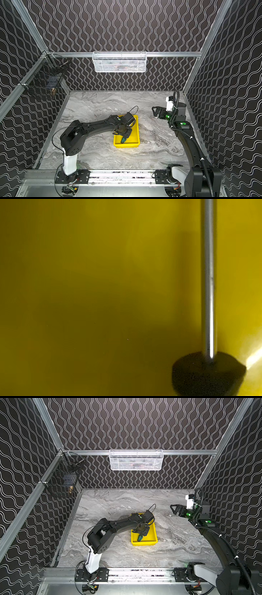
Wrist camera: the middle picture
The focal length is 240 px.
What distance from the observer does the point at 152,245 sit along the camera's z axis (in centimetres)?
10.3

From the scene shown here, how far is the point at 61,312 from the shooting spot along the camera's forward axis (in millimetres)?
117

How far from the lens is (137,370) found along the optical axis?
113 mm

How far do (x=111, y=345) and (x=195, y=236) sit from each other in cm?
5.7

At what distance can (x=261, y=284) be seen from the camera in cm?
9.3

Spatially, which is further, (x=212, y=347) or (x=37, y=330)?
(x=37, y=330)

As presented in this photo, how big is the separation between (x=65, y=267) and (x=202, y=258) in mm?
58

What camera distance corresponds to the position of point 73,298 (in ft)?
0.38

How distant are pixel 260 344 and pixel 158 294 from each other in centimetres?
5.0

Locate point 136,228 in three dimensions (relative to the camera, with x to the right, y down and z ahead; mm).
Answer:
(3, -26, 103)

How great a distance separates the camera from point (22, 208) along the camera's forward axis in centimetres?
11.3

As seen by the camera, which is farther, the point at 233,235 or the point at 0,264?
the point at 0,264

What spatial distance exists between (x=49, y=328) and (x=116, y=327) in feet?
0.09

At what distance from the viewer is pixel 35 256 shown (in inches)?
4.53

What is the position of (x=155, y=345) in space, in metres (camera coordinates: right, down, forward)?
(0.011, 0.020, 0.109)

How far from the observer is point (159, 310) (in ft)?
0.35

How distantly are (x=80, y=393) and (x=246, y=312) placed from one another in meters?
0.08

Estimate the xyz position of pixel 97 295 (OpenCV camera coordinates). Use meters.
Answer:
(-0.012, 0.000, 0.112)

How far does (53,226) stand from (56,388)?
6.5cm

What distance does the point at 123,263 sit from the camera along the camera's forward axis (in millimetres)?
107
